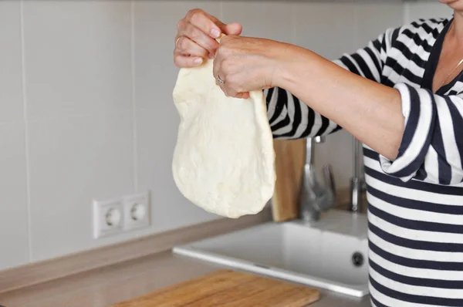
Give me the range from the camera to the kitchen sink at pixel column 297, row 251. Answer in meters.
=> roughly 2.28 metres
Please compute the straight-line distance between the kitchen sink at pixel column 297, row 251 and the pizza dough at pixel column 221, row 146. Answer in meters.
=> roughly 0.62 metres
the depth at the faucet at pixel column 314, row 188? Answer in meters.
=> roughly 2.31 metres
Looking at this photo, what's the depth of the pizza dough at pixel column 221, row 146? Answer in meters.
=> roughly 1.71 metres
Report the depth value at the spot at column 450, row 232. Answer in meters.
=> roughly 1.59 metres
